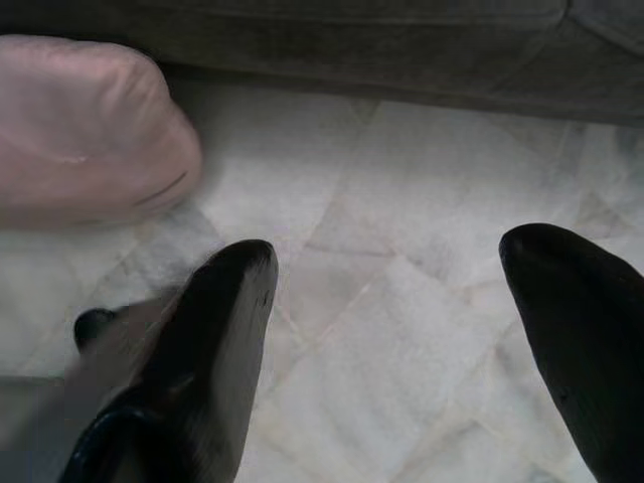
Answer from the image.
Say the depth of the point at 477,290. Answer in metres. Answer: about 0.736 m
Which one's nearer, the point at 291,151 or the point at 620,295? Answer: the point at 620,295
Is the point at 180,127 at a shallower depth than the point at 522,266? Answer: no
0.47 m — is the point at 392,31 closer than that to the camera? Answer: yes
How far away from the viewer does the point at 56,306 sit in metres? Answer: about 0.593 m
